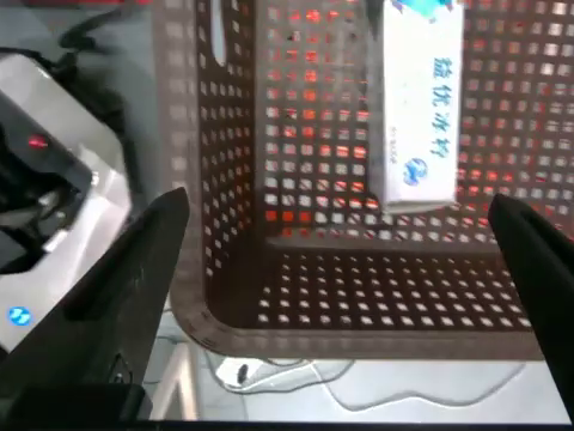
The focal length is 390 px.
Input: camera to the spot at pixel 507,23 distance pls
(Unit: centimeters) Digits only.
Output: 21.9
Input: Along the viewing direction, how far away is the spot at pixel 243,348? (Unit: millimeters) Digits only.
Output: 202
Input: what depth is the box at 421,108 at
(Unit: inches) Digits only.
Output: 7.3
